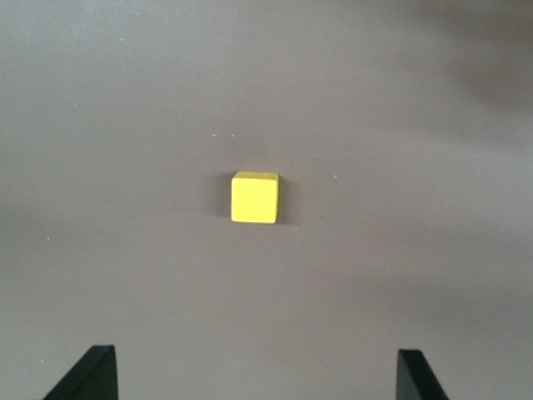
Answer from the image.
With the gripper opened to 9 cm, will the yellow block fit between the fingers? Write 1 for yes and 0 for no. 1
